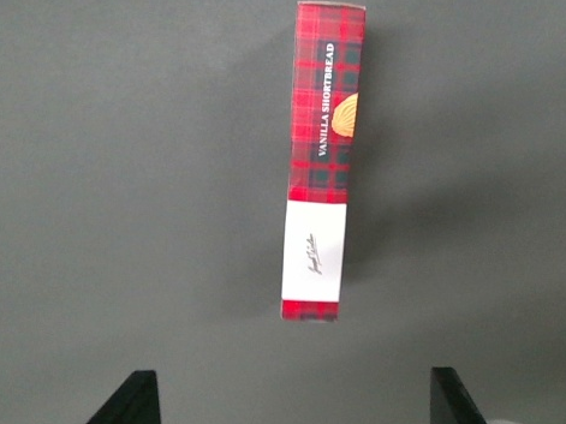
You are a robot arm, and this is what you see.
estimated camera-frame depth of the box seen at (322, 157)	30.0 cm.
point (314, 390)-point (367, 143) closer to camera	Point (367, 143).
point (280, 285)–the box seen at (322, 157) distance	17.0 cm.
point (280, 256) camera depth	42.4 cm.
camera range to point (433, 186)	39.8 cm.
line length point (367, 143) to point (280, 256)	12.7 cm.
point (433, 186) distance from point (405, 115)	6.7 cm.
